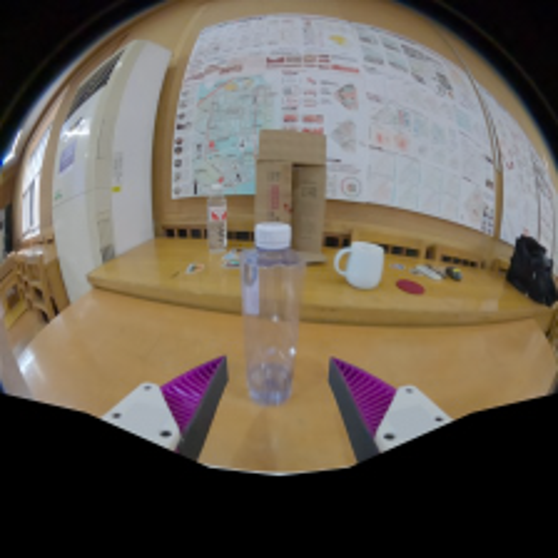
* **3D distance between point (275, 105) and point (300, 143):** 31.5 cm
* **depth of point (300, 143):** 57.2 cm
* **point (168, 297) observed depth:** 47.7 cm
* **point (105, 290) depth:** 50.4 cm
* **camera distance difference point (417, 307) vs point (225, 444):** 22.2 cm
